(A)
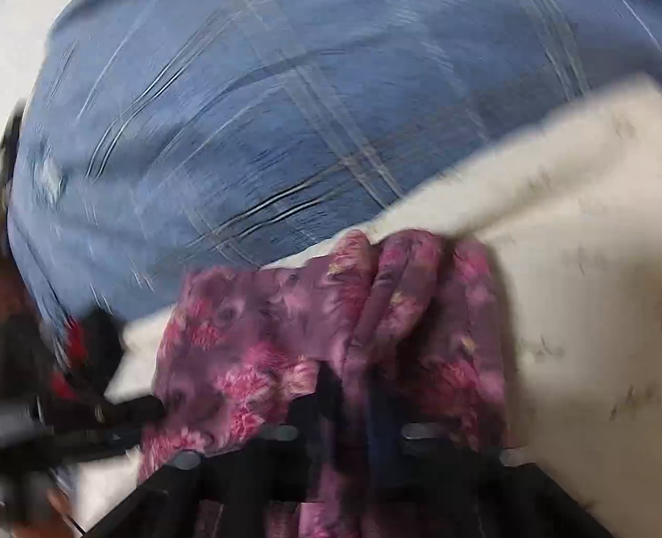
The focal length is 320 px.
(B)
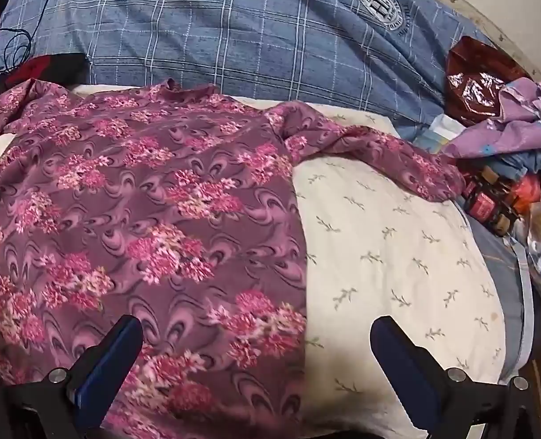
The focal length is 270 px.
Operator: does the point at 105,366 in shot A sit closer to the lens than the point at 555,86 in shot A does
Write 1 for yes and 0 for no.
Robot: 0
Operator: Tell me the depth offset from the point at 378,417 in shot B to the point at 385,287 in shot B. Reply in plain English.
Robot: It's 6.1 centimetres farther away.
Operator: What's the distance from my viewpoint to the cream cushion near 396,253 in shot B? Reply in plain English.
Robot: The depth is 24.5 centimetres.
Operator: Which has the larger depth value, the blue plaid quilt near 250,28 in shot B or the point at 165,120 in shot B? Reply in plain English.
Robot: I'd go with the blue plaid quilt near 250,28 in shot B.
